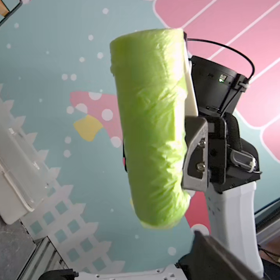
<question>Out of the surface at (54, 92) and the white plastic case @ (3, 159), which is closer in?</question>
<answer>The white plastic case @ (3, 159), I think.</answer>
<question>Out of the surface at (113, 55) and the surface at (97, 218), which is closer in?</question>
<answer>The surface at (113, 55), I think.</answer>
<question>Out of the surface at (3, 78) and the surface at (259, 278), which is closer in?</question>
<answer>The surface at (259, 278), I think.</answer>
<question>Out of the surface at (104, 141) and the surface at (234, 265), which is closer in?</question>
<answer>The surface at (234, 265), I think.</answer>
